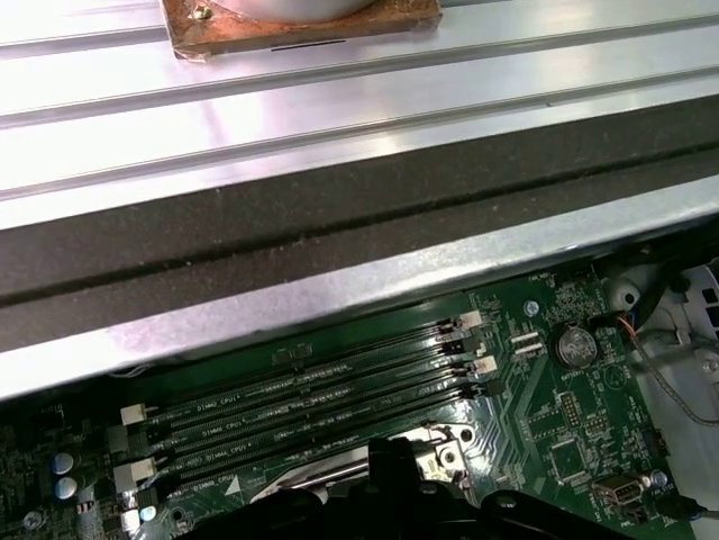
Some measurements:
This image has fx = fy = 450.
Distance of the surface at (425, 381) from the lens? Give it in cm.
20.3

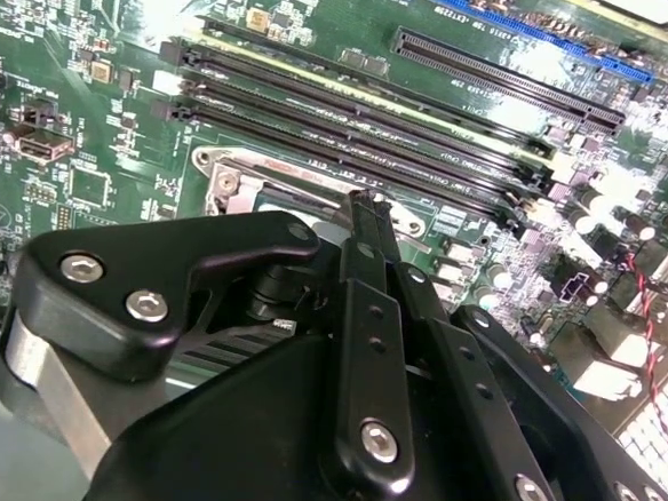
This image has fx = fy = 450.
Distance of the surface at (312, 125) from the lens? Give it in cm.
17.5

